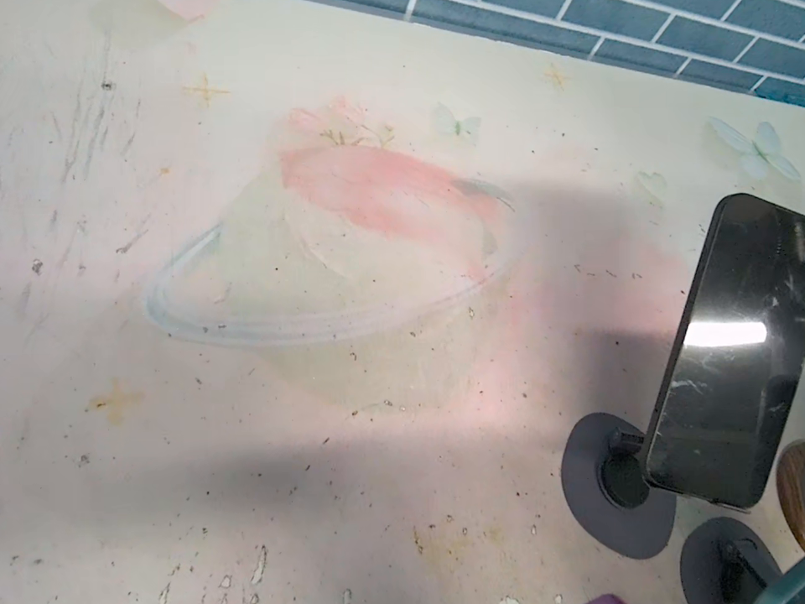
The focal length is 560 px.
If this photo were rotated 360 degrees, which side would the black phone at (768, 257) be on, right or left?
Right

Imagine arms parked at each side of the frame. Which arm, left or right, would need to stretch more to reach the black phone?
Left

